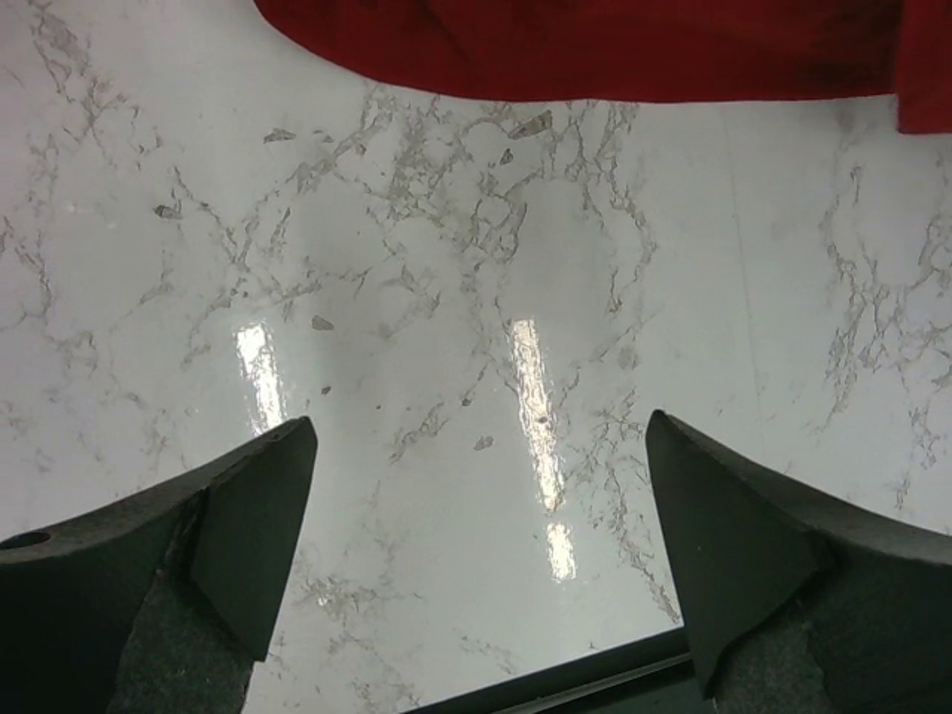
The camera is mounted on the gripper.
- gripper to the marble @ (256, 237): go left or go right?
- left
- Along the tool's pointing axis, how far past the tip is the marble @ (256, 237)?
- ~142 millimetres
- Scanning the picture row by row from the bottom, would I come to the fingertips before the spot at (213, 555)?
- no
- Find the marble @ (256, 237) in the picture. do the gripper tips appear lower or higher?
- lower
